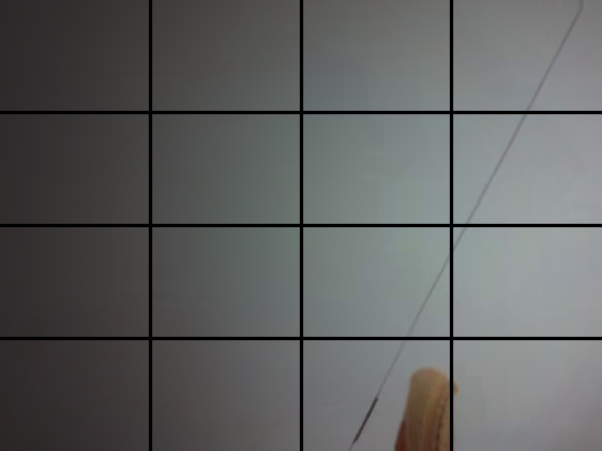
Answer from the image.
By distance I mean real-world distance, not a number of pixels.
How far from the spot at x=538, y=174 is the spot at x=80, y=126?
365 millimetres
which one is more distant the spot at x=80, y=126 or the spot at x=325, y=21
The spot at x=325, y=21
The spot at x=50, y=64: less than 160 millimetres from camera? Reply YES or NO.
NO
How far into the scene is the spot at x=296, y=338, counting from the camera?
429 millimetres
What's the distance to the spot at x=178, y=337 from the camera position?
387 millimetres
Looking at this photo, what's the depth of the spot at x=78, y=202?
340 millimetres
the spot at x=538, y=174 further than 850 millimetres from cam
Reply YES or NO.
NO
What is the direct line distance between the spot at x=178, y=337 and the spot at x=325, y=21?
233 millimetres
